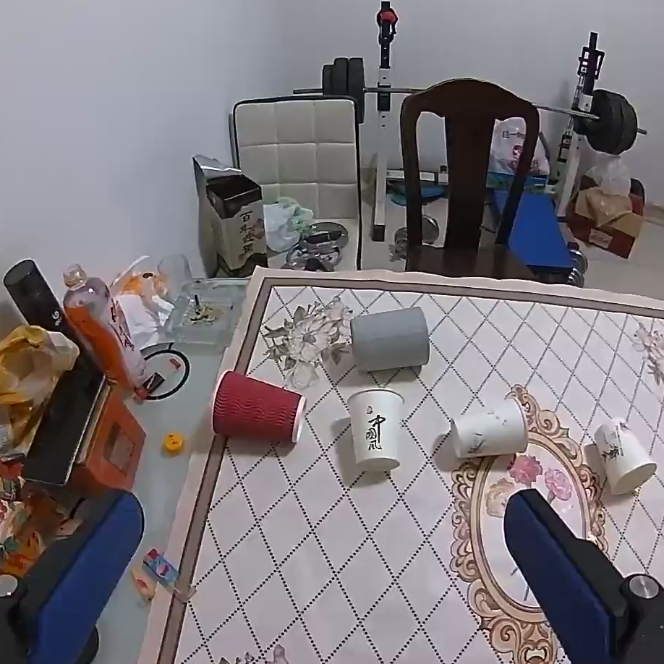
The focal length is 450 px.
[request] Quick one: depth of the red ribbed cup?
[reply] Approx. 55.0 centimetres.
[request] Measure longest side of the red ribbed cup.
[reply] Approx. 11.5 centimetres.
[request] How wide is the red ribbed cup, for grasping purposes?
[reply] Approx. 7.4 centimetres.
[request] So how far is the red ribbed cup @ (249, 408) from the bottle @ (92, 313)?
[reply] Approx. 24.9 centimetres.
